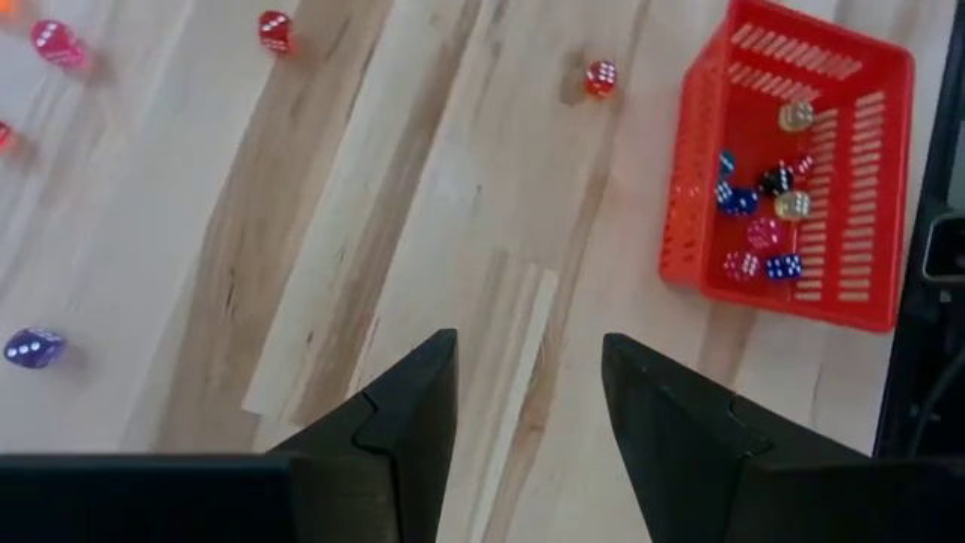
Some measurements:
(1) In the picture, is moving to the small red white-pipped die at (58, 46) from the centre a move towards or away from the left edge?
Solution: towards
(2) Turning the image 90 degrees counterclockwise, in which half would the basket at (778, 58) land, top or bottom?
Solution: top
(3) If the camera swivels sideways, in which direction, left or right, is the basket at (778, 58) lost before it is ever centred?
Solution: left
